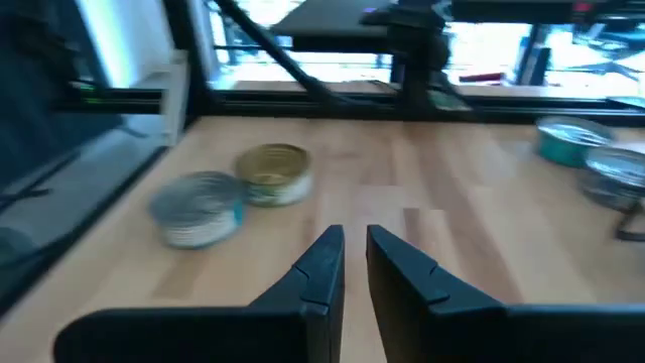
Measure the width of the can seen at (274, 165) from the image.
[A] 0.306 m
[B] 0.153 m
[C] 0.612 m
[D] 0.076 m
D
